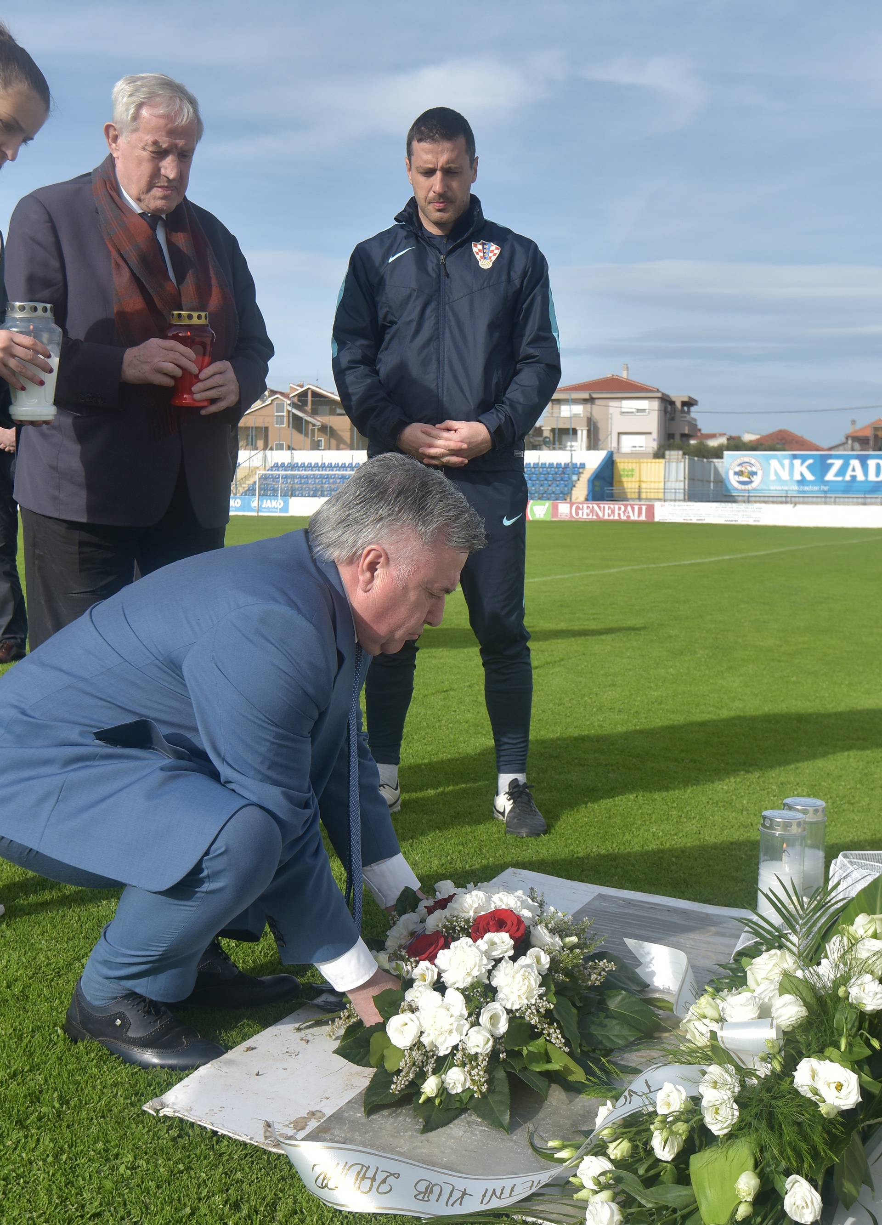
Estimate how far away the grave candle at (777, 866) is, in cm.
300.6
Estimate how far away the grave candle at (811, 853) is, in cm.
307.8
